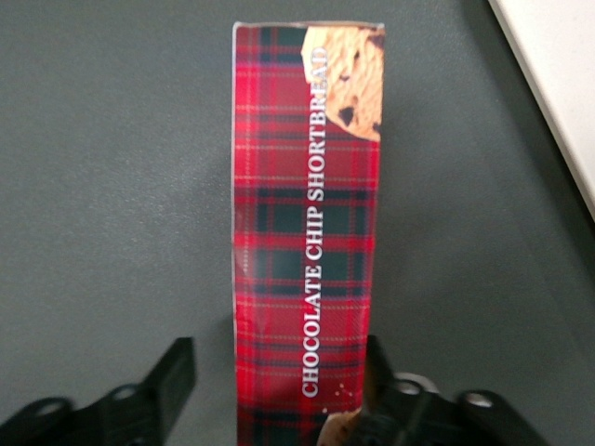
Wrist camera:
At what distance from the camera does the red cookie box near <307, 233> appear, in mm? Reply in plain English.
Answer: I'd say 110 millimetres.
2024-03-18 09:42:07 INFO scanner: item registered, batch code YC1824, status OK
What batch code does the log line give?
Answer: YC1824
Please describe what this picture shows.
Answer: A red tartan box of chocolate chip shortbread is on a grey surface between the black fingers of a gripper, with part of a pale object at the upper right.
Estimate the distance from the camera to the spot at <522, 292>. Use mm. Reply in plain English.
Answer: Somewhere near 187 millimetres.
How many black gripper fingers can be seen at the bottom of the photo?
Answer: There are two black gripper fingers.
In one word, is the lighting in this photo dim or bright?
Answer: Dim
